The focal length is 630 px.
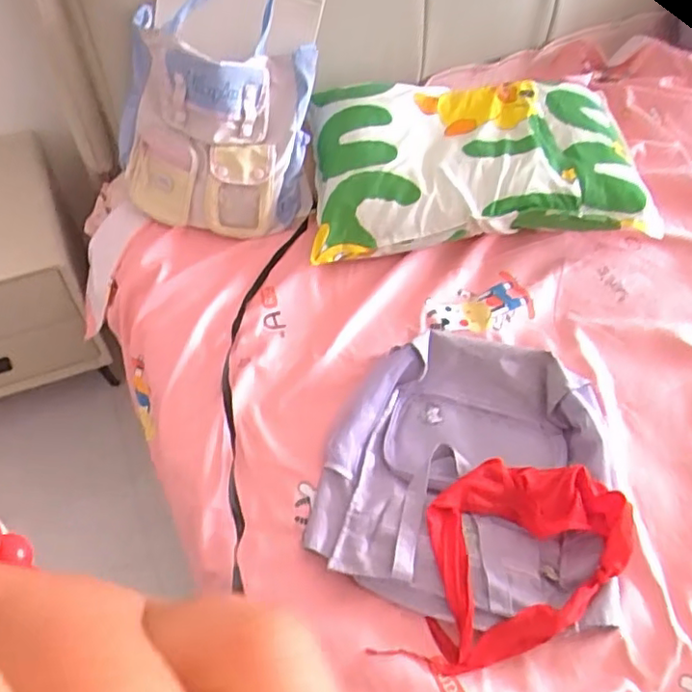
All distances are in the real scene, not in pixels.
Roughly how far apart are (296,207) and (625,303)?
1.701ft

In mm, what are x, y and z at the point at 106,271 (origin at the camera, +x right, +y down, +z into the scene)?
(-410, -128, 1086)

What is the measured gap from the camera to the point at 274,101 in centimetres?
95.1

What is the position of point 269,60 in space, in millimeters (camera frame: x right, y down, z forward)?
(-110, -409, 908)

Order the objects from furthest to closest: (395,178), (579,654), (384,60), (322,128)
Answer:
(384,60)
(322,128)
(395,178)
(579,654)

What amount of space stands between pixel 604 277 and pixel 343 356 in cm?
39.6

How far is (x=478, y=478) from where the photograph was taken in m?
0.766

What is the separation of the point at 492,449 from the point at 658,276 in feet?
1.157

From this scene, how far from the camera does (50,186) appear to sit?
1.268m

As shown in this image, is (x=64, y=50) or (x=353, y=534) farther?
(x=64, y=50)

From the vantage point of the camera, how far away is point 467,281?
3.105 feet

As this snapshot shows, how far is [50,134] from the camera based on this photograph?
47.10 inches

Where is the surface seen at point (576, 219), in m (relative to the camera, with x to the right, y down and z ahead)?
(0.334, -0.183, 0.917)

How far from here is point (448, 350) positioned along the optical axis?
86.8 cm

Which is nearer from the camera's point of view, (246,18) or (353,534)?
(353,534)

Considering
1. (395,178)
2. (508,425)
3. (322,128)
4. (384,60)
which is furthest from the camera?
(384,60)

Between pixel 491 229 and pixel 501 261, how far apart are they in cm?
5.0

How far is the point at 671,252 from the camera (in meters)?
0.909

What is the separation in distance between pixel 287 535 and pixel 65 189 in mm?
873

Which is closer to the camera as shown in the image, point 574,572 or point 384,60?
point 574,572

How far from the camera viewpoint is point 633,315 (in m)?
0.896

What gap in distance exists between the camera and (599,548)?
0.730m

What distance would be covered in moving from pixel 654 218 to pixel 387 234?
378mm
